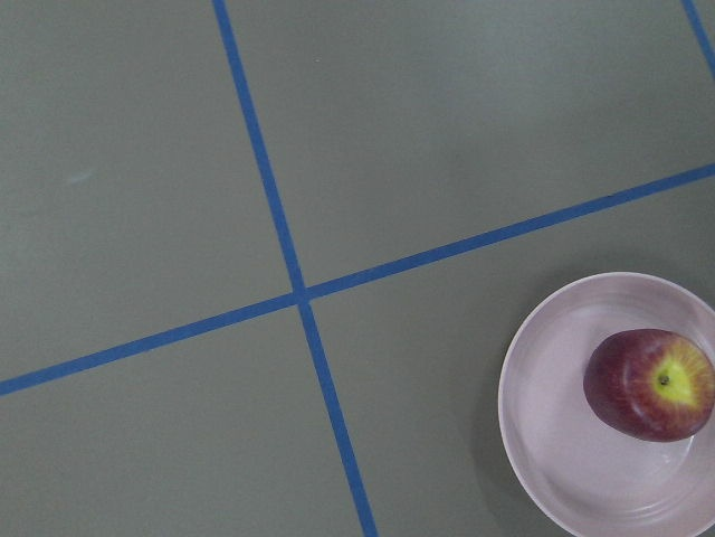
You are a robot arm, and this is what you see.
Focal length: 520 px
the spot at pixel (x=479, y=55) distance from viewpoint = 47.3 cm
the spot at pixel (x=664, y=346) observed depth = 37.4 cm
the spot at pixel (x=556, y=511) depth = 39.0 cm
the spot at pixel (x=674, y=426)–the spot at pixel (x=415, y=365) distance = 18.6 cm
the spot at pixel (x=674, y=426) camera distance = 36.2 cm
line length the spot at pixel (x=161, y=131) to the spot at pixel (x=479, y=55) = 28.9 cm
